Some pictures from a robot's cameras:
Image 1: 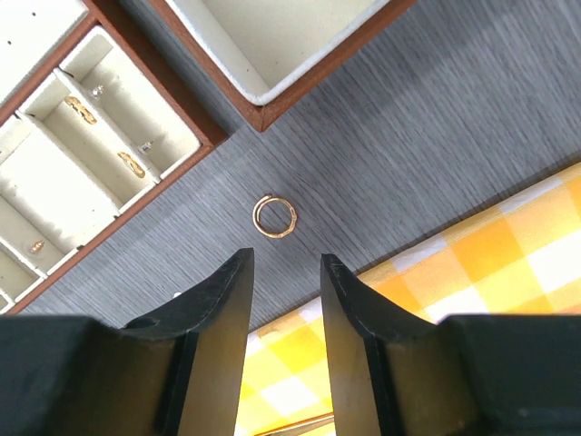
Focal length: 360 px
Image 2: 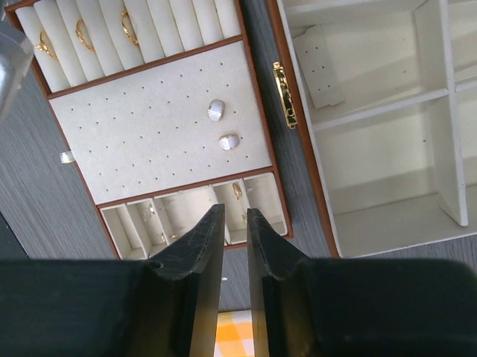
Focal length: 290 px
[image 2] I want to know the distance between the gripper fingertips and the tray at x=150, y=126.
That's about 105 mm.
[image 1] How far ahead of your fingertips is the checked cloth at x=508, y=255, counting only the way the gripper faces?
About 10 mm.
